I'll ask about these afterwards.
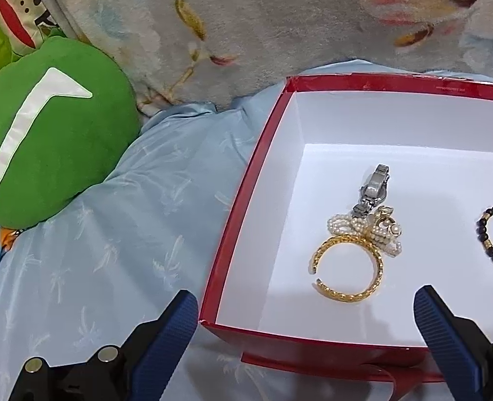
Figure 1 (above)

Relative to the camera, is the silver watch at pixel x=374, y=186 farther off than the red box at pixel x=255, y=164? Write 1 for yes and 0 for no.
1
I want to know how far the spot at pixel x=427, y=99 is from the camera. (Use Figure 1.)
9.6 inches.
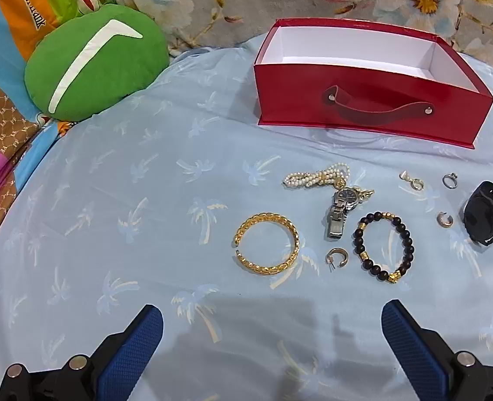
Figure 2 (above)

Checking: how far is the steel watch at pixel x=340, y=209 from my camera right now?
9.1 inches.
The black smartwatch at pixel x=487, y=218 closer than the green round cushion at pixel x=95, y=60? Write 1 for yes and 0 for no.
1
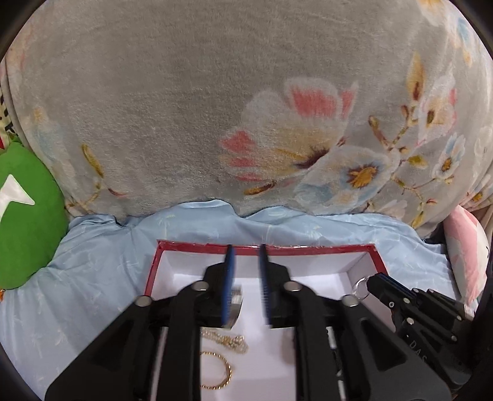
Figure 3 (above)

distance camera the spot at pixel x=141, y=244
11.5 inches.
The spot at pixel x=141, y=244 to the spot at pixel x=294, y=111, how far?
12.6 inches.
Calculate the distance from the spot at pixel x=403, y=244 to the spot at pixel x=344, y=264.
9.7 inches.
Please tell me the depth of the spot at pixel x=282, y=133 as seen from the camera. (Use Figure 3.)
9.3 inches.
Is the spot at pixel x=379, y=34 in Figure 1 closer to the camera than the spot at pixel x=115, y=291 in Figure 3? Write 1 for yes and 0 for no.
0
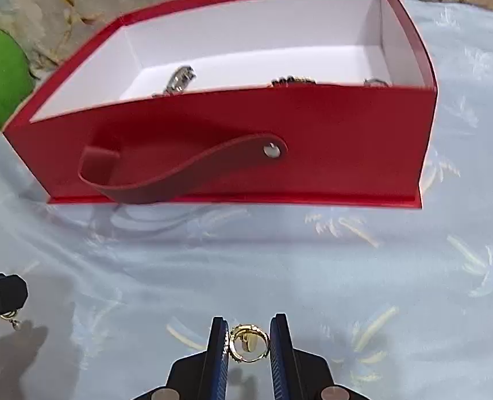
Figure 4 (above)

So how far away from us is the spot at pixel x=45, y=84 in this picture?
11.8 inches.
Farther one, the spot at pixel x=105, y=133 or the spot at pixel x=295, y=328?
The spot at pixel x=105, y=133.
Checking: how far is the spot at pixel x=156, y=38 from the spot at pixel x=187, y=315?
14.5 inches.
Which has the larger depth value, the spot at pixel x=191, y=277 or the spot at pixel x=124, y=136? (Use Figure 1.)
The spot at pixel x=124, y=136.
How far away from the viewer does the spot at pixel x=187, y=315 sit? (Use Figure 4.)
7.8 inches.
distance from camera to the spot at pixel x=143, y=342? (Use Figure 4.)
7.5 inches.
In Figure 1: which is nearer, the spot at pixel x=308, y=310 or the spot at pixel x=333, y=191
The spot at pixel x=308, y=310.
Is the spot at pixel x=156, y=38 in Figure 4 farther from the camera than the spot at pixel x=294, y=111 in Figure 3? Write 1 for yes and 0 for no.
1
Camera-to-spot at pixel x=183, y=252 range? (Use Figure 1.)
11.7 inches.
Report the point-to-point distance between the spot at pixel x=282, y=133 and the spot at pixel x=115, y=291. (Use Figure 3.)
13.9 inches.
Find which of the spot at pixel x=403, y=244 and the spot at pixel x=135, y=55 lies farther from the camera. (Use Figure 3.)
The spot at pixel x=403, y=244.
